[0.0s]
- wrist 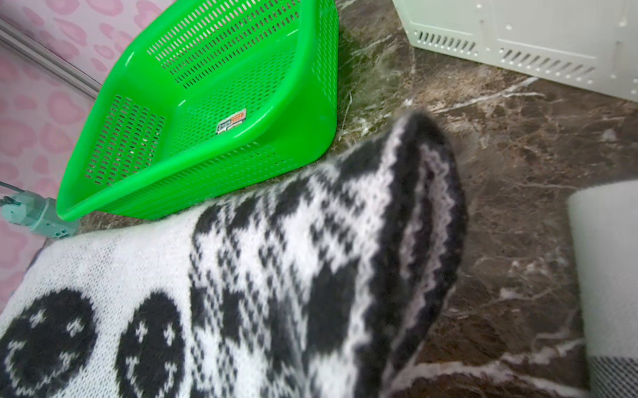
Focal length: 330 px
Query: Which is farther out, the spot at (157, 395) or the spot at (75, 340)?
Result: The spot at (75, 340).
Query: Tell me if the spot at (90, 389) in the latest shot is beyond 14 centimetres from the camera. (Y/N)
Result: Y.
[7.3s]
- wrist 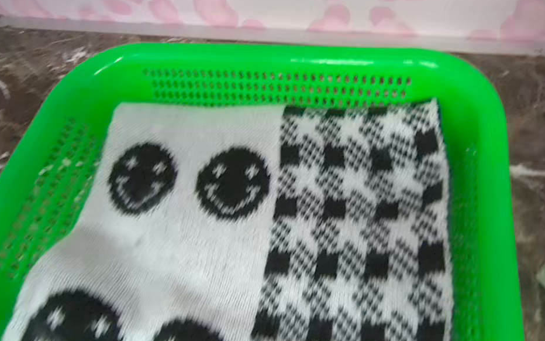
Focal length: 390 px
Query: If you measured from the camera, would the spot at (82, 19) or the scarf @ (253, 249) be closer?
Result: The scarf @ (253, 249).
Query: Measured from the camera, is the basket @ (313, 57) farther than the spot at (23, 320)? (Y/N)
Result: Y.
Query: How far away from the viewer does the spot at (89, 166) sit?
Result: 38.7 centimetres.
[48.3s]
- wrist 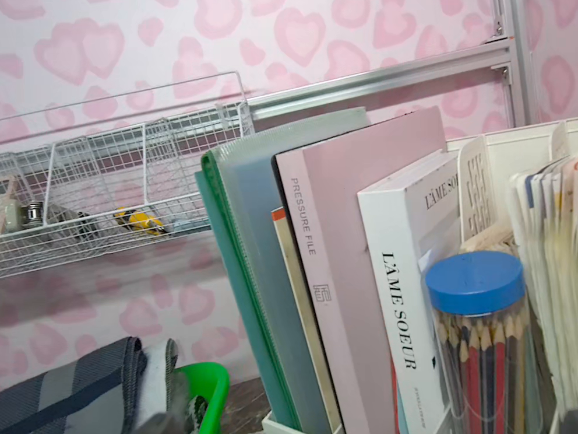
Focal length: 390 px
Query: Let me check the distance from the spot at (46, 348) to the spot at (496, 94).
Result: 79.7 centimetres.
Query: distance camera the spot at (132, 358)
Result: 46.6 centimetres.
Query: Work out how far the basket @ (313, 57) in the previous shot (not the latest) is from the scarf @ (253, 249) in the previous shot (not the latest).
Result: 15.3 centimetres.
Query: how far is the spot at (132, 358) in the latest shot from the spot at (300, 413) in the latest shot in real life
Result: 19.9 centimetres.
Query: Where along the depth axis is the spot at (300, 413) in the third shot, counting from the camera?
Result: 37.8 centimetres.
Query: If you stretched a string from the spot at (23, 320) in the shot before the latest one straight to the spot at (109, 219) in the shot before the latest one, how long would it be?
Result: 9.7 centimetres.
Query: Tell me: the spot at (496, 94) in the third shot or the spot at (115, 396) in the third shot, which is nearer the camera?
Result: The spot at (115, 396) in the third shot.
